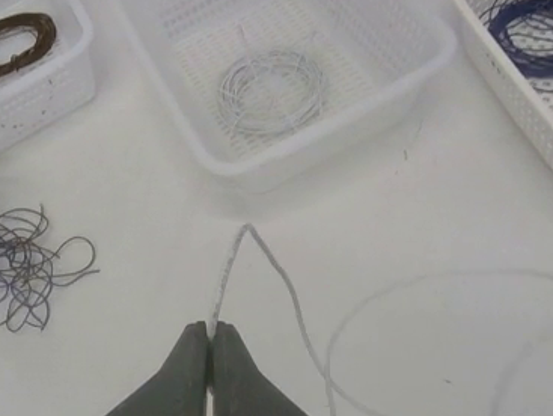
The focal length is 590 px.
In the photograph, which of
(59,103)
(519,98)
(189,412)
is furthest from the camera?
(59,103)

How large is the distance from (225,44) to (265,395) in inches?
28.96

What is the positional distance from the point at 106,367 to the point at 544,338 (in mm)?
409

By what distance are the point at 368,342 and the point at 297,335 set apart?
2.60 inches

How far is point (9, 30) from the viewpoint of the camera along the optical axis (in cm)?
87.7

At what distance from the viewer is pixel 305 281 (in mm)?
591

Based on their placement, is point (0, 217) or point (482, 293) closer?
point (482, 293)

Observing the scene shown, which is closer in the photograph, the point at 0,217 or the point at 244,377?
the point at 244,377

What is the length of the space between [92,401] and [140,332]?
8.4cm

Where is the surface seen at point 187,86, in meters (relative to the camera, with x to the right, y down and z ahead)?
(-0.112, -0.153, 0.748)

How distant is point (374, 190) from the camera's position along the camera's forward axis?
63.8 centimetres

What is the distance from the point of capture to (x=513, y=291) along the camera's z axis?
1.829ft

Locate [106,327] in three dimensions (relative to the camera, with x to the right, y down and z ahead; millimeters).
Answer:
(-177, 124, 594)

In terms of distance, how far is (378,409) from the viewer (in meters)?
0.513

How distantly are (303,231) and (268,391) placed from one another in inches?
20.83

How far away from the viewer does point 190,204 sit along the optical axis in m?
0.662

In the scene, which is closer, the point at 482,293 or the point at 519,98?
the point at 482,293

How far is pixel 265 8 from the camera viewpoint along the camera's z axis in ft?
2.651

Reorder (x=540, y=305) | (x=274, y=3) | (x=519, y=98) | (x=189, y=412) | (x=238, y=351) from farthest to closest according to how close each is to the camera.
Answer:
(x=274, y=3)
(x=519, y=98)
(x=540, y=305)
(x=238, y=351)
(x=189, y=412)

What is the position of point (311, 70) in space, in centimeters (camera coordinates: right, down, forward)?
(4.0, -16.4, 72.9)

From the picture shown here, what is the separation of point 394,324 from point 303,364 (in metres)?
0.091

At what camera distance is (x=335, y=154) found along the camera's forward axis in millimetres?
651

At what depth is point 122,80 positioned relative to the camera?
787mm
